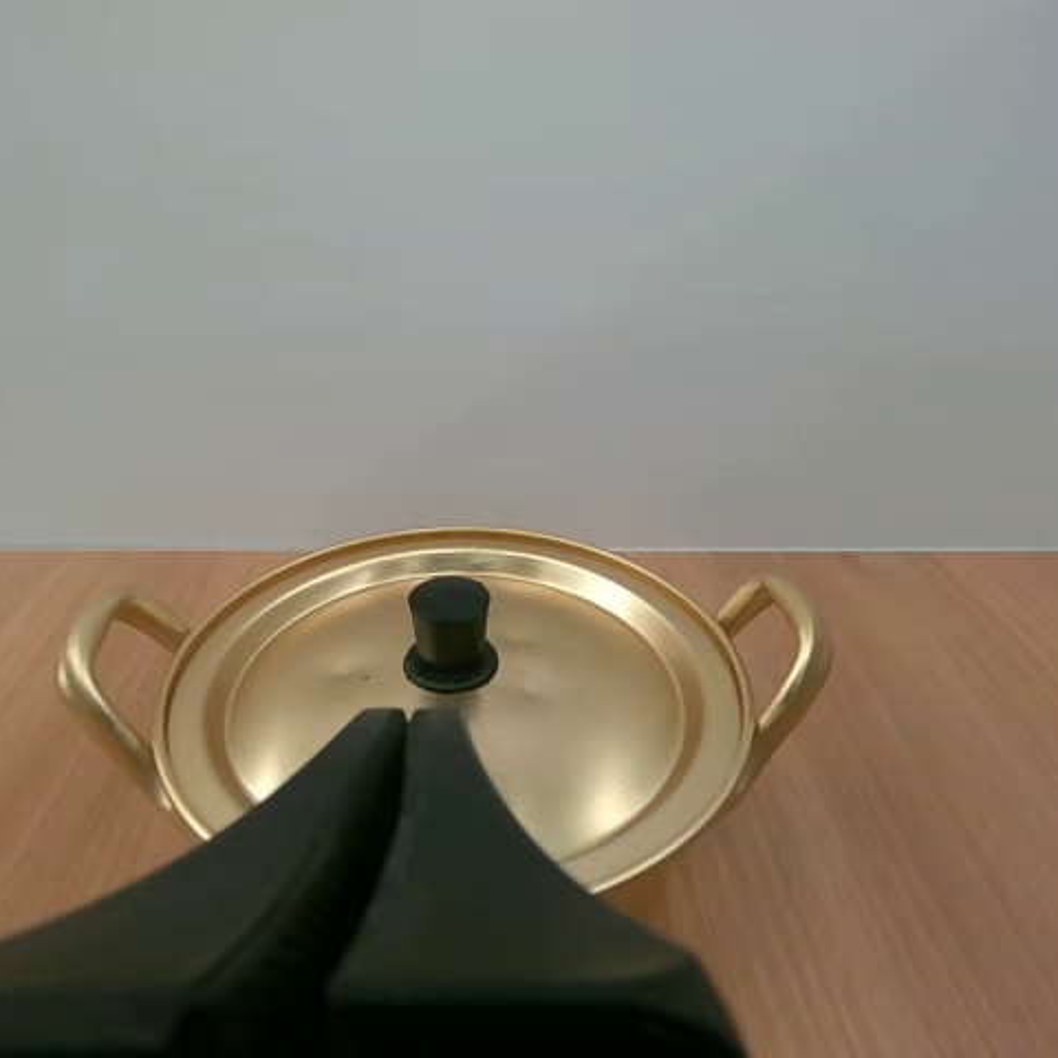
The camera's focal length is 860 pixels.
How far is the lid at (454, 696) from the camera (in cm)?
24.7
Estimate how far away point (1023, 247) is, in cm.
38.2
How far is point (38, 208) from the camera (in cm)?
35.8
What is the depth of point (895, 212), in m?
0.373
